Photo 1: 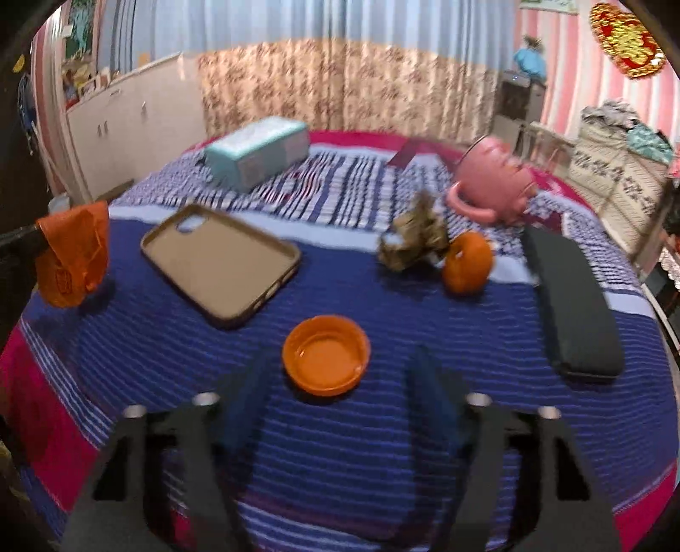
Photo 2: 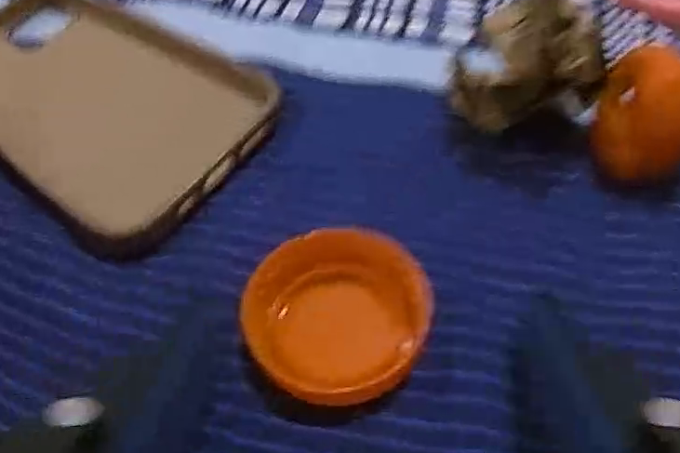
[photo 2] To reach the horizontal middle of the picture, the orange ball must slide left.
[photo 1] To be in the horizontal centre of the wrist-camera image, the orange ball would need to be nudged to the left.
